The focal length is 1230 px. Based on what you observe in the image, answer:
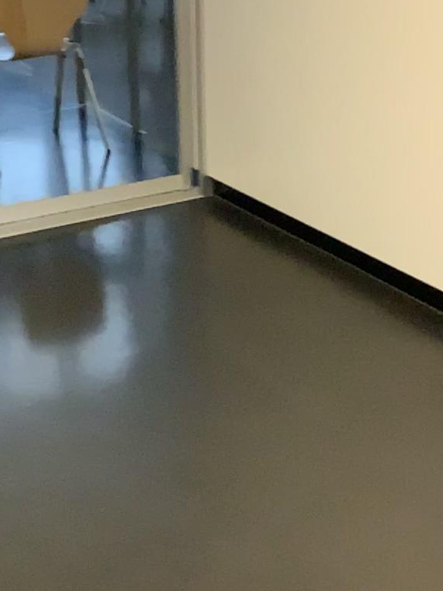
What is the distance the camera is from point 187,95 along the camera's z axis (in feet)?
14.4

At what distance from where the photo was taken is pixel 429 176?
340cm

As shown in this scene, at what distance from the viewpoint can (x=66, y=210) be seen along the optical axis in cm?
428

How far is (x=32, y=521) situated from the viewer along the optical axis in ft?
8.39

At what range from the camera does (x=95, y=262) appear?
391 cm

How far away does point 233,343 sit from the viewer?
334cm

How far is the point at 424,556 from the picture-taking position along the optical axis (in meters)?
2.42

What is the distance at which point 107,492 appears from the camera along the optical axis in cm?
266

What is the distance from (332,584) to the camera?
2345 millimetres

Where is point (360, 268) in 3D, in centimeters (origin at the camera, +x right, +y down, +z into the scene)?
(43, -8, 381)
